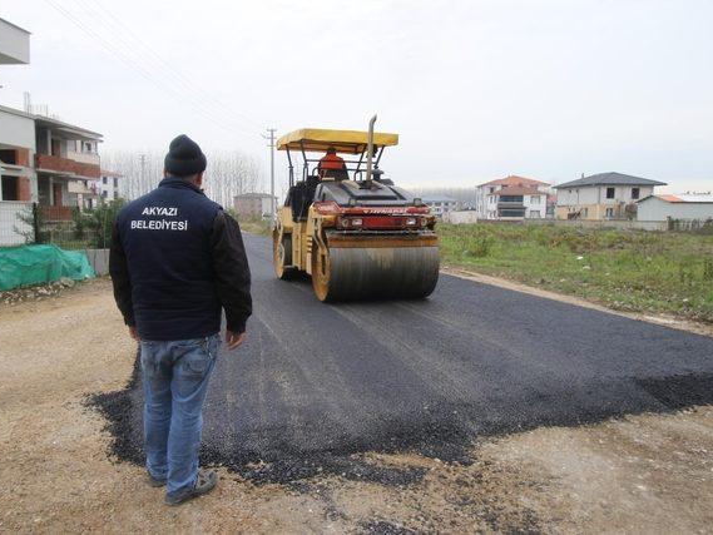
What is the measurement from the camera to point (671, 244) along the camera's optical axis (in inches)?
969

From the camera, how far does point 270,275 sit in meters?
12.4

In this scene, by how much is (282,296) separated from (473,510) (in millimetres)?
6563

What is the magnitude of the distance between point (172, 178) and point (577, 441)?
3.05m

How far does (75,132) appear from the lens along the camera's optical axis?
36.0m

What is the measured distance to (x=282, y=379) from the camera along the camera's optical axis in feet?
16.1

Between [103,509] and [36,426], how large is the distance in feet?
4.86

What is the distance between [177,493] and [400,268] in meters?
5.44

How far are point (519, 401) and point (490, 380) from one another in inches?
19.2

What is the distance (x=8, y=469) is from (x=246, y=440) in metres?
1.43

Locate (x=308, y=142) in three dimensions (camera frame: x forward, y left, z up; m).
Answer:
(9.73, 0.83, 2.16)

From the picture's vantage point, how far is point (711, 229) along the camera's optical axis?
1501 inches

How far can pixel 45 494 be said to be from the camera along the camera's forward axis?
3076mm

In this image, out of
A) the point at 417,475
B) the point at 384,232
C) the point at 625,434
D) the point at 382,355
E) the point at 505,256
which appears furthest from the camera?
the point at 505,256

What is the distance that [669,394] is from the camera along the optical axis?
4661 millimetres

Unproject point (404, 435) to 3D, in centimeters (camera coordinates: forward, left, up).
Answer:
(383, -32, -114)

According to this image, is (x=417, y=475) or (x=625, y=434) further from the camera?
(x=625, y=434)

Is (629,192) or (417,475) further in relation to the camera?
(629,192)

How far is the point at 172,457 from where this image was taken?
9.73ft

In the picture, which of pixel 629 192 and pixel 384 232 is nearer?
pixel 384 232

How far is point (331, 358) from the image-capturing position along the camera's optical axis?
18.1 feet

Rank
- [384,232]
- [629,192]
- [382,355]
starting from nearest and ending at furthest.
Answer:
[382,355] → [384,232] → [629,192]

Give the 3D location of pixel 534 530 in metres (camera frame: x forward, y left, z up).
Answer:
(2.79, -0.87, -1.29)
